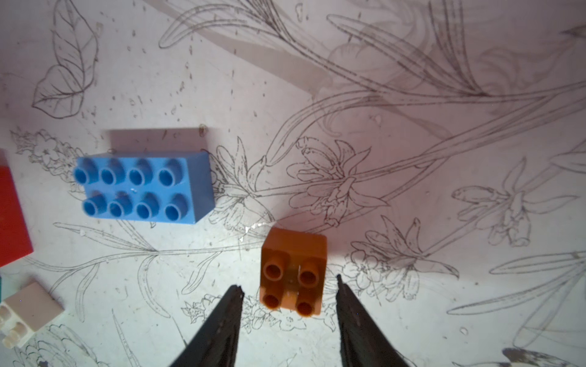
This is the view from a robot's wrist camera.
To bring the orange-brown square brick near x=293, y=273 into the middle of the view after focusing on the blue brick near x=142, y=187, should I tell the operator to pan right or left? Right.
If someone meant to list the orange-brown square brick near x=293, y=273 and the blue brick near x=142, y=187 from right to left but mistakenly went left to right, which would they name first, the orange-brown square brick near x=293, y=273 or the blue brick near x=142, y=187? The blue brick.
